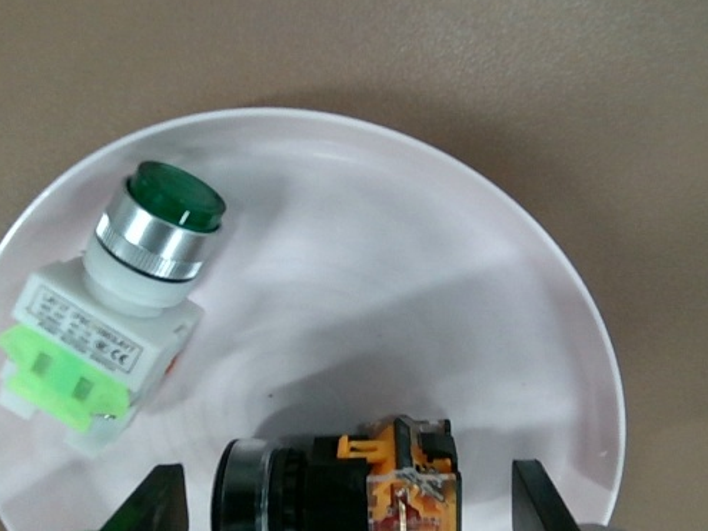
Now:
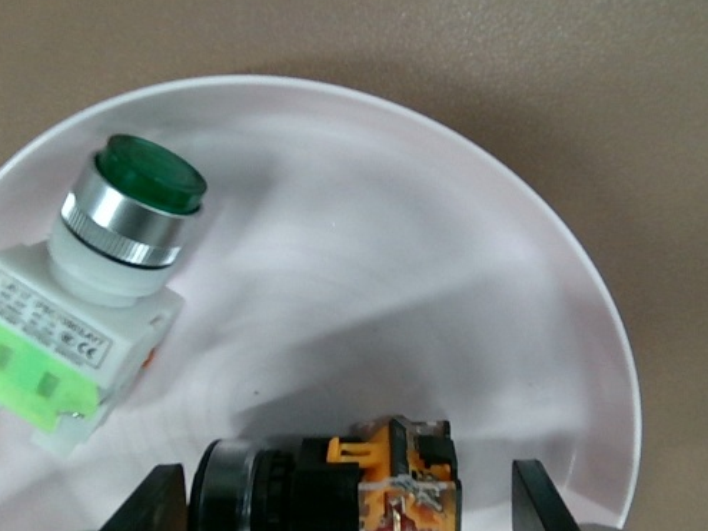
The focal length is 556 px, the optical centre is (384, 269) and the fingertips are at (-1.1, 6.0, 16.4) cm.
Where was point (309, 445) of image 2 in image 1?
[320, 443]
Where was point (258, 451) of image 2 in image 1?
[273, 449]
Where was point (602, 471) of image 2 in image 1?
[591, 462]
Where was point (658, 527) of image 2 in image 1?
[647, 517]
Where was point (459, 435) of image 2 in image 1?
[459, 431]
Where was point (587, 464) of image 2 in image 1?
[576, 455]
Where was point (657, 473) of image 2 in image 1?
[642, 465]
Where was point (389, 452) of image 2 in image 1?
[395, 448]
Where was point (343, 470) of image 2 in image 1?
[352, 465]
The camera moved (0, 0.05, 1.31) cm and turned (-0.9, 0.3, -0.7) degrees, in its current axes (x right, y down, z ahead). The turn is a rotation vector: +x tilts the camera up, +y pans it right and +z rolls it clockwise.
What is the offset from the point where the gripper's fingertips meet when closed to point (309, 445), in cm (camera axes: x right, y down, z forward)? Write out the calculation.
Match in image 1: (320, 443)
Lens distortion: small
Without the rotation = (320, 443) rotated by (0.9, -0.3, 0.7) degrees = (315, 433)
Parallax in y = 433 − 445 = -12 px
Pixels from centre = 433 − 269 = 164 px
Depth = (focal length × move down − pixels from centre × move ahead) / parallax = (556 × 0.05 − 164 × 1.31) / (-12) = (27.8 − 214.84) / (-12) = -187.04 / (-12) = 15.6 cm
Right of the camera = (x − centre x) × depth / focal length = (309 − 384) × 15.6 / 556 = -2.1 cm
Down from the camera = (y − centre y) × depth / focal length = (445 − 269) × 15.6 / 556 = 4.9 cm
From the fingertips = (right, down, depth) − fingertips = (-2.1, 4.9, 15.6) − (-1.1, 6.0, 16.4) = (-1.0, -1.1, -0.8) cm
Between the fingers? maybe
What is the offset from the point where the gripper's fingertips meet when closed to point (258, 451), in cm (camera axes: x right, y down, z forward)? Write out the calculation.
Match in image 1: (273, 449)
Lens distortion: small
Without the rotation = (273, 449) rotated by (0.9, -0.3, 0.7) degrees = (268, 438)
Parallax in y = 438 − 451 = -13 px
Pixels from centre = 438 − 269 = 169 px
Depth = (focal length × move down − pixels from centre × move ahead) / parallax = (556 × 0.05 − 169 × 1.31) / (-13) = (27.8 − 221.39) / (-13) = -193.59 / (-13) = 14.9 cm
Right of the camera = (x − centre x) × depth / focal length = (258 − 384) × 14.9 / 556 = -3.4 cm
Down from the camera = (y − centre y) × depth / focal length = (451 − 269) × 14.9 / 556 = 4.9 cm
From the fingertips = (right, down, depth) − fingertips = (-3.4, 4.9, 14.9) − (-1.1, 6.0, 16.4) = (-2.3, -1.1, -1.5) cm
Between the fingers? maybe
